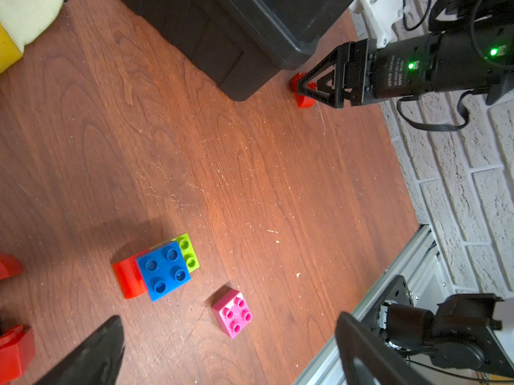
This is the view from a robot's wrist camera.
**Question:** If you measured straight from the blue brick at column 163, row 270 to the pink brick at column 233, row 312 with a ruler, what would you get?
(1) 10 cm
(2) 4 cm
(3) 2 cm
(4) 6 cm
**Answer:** 1

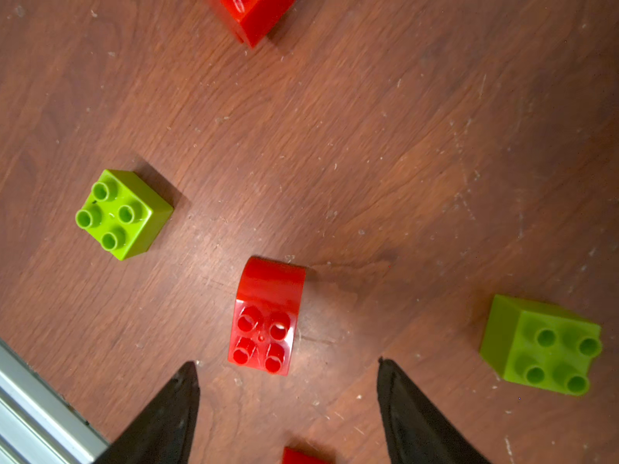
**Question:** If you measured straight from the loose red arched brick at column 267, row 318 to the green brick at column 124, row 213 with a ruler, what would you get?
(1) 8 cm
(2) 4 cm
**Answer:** 1

